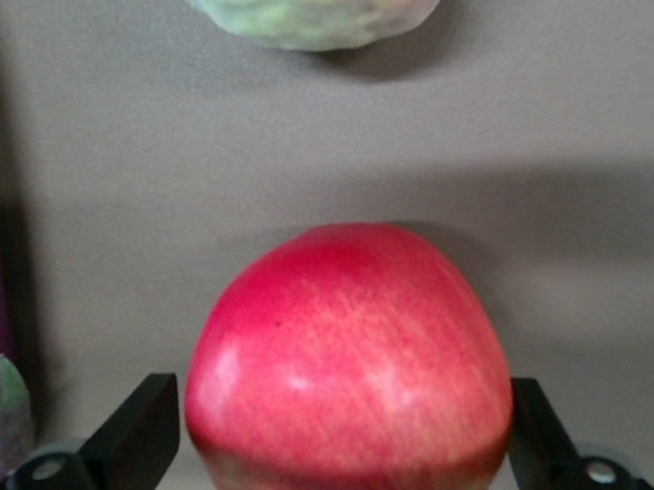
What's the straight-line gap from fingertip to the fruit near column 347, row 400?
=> 2.3 inches
